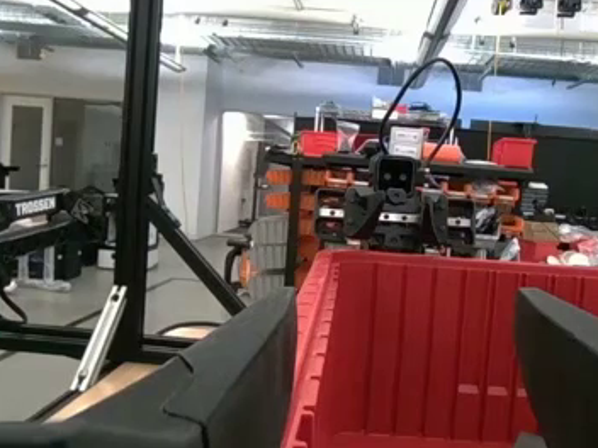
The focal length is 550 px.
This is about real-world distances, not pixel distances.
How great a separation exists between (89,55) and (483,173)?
4.342 metres

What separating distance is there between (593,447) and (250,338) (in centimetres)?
5.1

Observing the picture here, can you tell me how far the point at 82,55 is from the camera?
17.333ft

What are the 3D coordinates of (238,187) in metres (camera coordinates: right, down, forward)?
(-0.575, -0.361, 5.469)

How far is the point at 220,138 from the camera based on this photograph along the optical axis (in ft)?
17.784

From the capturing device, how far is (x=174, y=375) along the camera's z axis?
0.231 ft

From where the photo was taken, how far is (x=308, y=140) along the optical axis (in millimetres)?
2597

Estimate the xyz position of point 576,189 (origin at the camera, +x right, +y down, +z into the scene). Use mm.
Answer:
(2257, -283, 4256)

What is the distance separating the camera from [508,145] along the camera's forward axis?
7.380 ft

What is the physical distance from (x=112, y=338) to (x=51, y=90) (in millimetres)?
5170

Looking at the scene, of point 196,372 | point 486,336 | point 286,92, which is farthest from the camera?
point 286,92

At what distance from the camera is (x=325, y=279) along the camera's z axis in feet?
1.510

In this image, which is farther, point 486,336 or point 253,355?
point 486,336

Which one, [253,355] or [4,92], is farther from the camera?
[4,92]

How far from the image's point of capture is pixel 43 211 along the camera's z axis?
90.9 centimetres

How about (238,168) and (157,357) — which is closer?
(157,357)

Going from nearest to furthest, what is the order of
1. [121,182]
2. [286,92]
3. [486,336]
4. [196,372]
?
[196,372] → [486,336] → [121,182] → [286,92]

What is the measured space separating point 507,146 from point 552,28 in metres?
2.431

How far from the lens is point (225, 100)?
17.584ft

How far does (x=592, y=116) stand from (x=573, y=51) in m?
0.682

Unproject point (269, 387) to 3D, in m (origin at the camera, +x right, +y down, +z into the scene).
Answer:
(-0.004, 0.025, 0.084)

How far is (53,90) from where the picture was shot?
5.314 meters

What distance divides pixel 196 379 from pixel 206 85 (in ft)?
18.150
